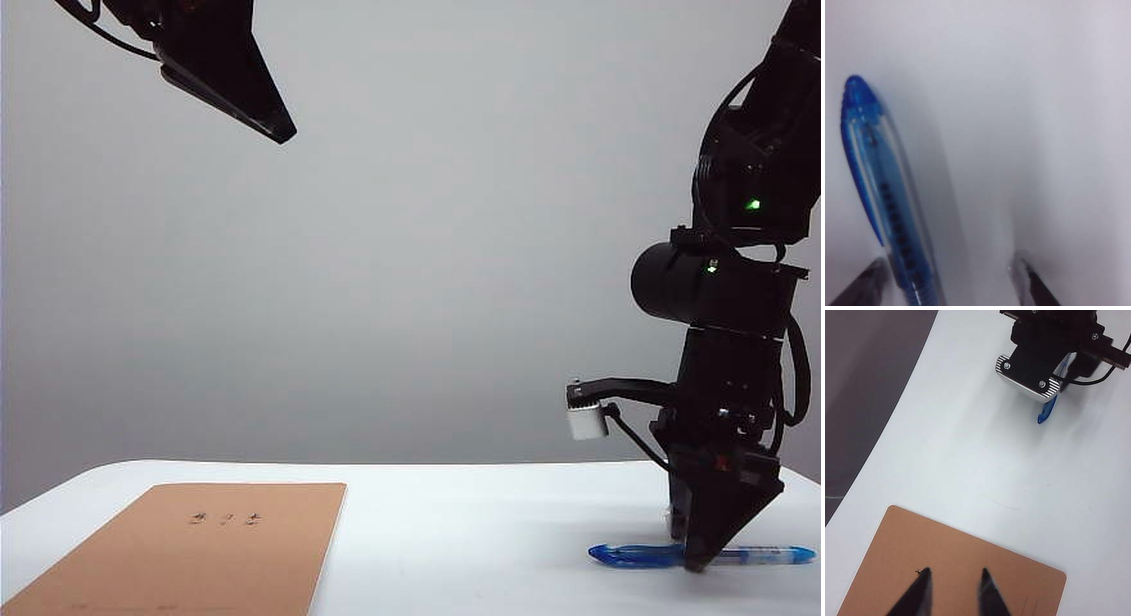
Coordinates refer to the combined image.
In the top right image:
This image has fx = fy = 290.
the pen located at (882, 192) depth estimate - 0.085 metres
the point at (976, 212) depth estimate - 0.105 metres
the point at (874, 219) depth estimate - 0.089 metres
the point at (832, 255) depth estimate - 0.108 metres
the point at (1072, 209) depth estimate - 0.106 metres
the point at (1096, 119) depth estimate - 0.098 metres
